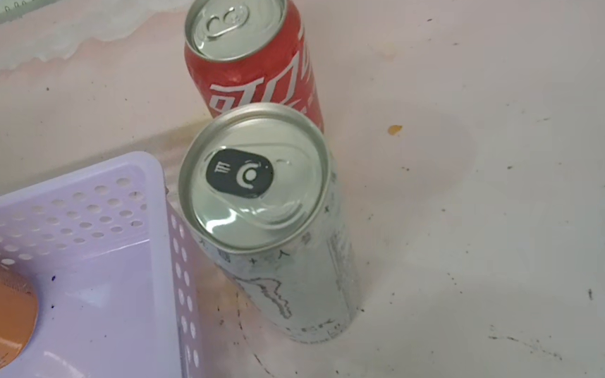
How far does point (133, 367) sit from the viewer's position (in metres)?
0.28

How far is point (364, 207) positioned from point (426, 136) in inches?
2.35

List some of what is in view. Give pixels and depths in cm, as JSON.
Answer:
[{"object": "silver can", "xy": [259, 185], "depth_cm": 16.1}, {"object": "basket", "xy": [50, 185], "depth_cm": 25.4}]

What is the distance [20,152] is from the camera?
0.38 m

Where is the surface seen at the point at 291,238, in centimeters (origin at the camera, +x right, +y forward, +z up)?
(-0.5, 15.2, -1.5)

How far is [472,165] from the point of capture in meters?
0.31

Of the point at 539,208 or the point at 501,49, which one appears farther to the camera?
the point at 501,49

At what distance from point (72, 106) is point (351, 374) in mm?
306

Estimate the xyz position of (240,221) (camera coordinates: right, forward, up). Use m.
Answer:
(-0.022, 0.158, -0.010)

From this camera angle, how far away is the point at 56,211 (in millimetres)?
270

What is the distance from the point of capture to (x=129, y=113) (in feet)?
1.24

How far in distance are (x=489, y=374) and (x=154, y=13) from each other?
0.37 meters

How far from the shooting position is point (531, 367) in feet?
0.86

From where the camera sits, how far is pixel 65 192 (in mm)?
257

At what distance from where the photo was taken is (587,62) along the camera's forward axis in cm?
33.0

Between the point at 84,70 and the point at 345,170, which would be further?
the point at 84,70

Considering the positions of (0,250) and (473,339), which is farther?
(0,250)

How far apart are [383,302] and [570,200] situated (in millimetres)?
114
